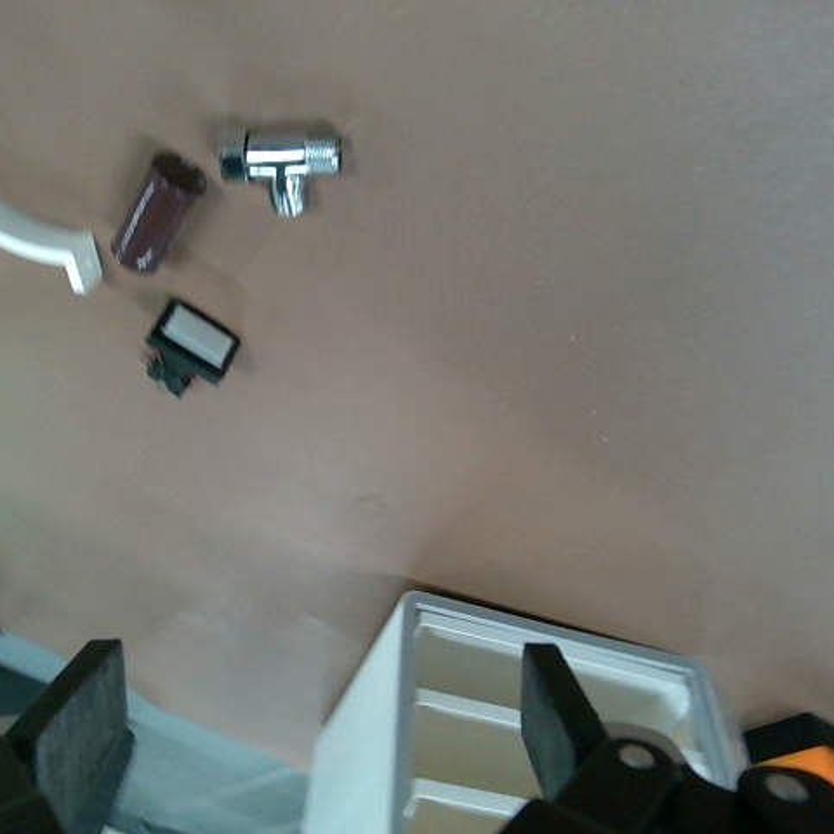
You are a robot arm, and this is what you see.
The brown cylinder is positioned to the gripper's left.
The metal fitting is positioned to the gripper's left.
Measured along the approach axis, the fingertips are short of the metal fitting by 17.1 centimetres.
